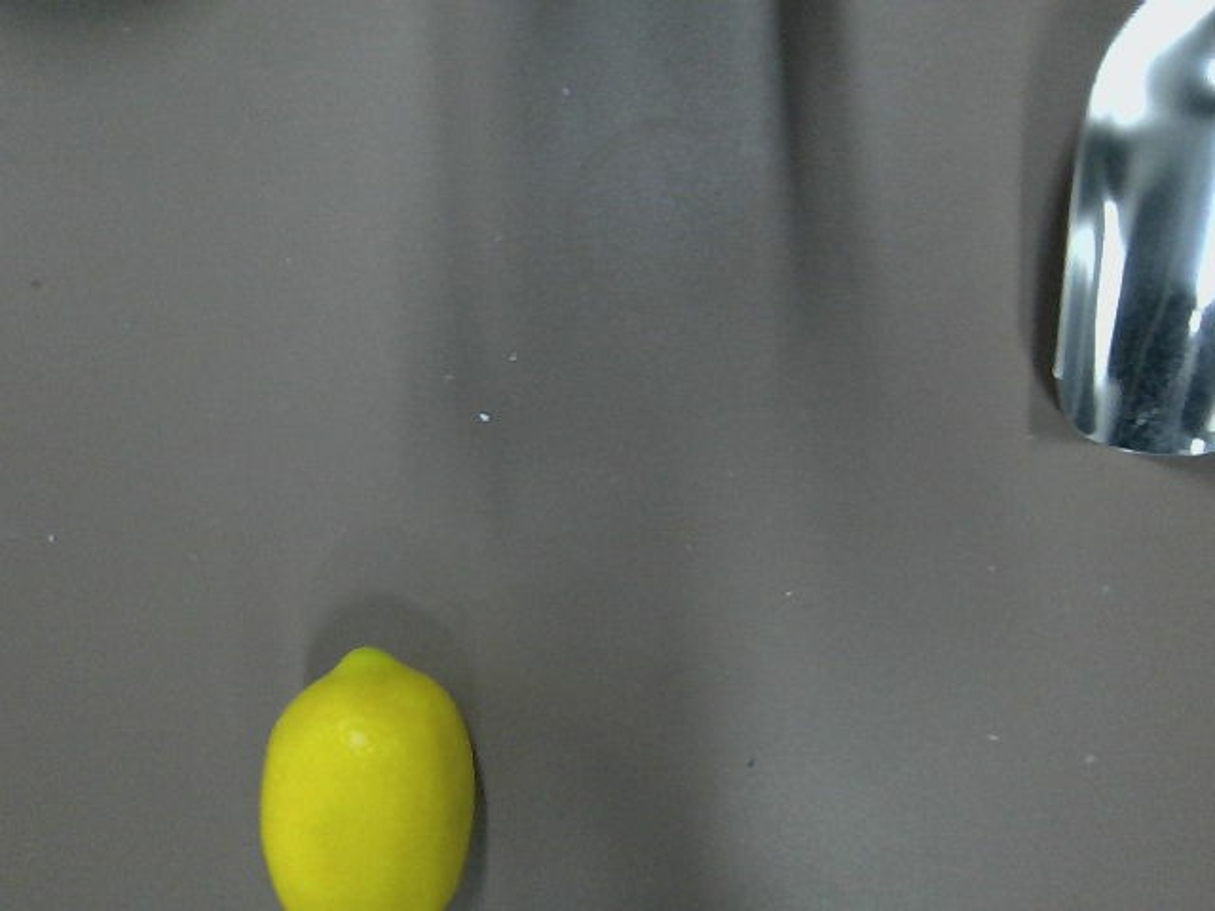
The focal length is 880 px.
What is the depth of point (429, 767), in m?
0.258
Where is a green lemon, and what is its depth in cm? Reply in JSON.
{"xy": [369, 788], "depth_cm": 24.9}
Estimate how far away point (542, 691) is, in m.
0.305
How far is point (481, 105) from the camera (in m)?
0.316
